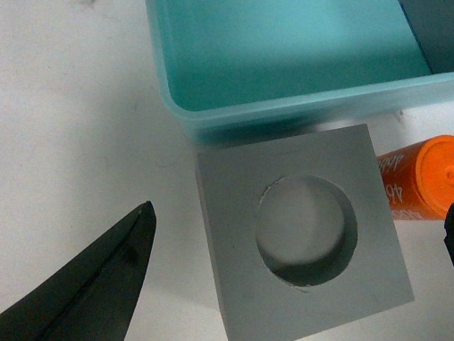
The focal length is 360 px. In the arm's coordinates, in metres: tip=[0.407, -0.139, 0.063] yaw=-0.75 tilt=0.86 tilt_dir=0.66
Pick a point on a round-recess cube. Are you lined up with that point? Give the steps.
Round-recess cube: at (305, 232)
Where the gripper would land, going straight down: (250, 222)
Offset right in the image: about 0.027 m
Offset up in the image: about -0.003 m
Image right, in the arm's axes = (cos(yaw), sin(yaw)) = (cos(-0.75), sin(-0.75)) = (0.732, -0.682)
Image up, in the arm's axes = (-sin(yaw), cos(yaw)) = (0.682, 0.732)
Move = offset right * image right + offset up * image up = 0.027 * (0.732, -0.682) + (-0.003) * (0.682, 0.732) = (0.018, -0.021) m
Target = tip + move = (0.407, -0.139) + (0.018, -0.021) = (0.425, -0.160) m
Distance to move = sqrt(0.018^2 + (-0.021)^2) = 0.028 m
Lined up (within 0.02 m)? 0.028 >= 0.02, so no
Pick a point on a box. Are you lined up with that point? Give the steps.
Box: at (279, 19)
Where the gripper would land, going straight down: (250, 222)
Offset right in the image: about 0.030 m
Offset up in the image: about 0.159 m
Image right, in the arm's axes = (cos(yaw), sin(yaw)) = (cos(-0.75), sin(-0.75)) = (0.732, -0.682)
Image up, in the arm's axes = (-sin(yaw), cos(yaw)) = (0.682, 0.732)
Move = offset right * image right + offset up * image up = 0.030 * (0.732, -0.682) + 0.159 * (0.682, 0.732) = (0.130, 0.096) m
Target = tip + move = (0.407, -0.139) + (0.130, 0.096) = (0.537, -0.043) m
Distance to move = sqrt(0.130^2 + 0.096^2) = 0.162 m
Lined up (within 0.02 m)? 0.162 >= 0.02, so no
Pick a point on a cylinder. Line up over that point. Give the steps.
Cylinder: at (435, 181)
Where the gripper would land, going straight down: (250, 222)
Offset right in the image: about 0.097 m
Offset up in the image: about 0.023 m
Image right, in the arm's axes = (cos(yaw), sin(yaw)) = (cos(-0.75), sin(-0.75)) = (0.732, -0.682)
Image up, in the arm's axes = (-sin(yaw), cos(yaw)) = (0.682, 0.732)
Move = offset right * image right + offset up * image up = 0.097 * (0.732, -0.682) + 0.023 * (0.682, 0.732) = (0.087, -0.049) m
Target = tip + move = (0.407, -0.139) + (0.087, -0.049) = (0.494, -0.188) m
Distance to move = sqrt(0.087^2 + (-0.049)^2) = 0.100 m
Lined up before moving (within 0.02 m)? 0.100 >= 0.02, so no
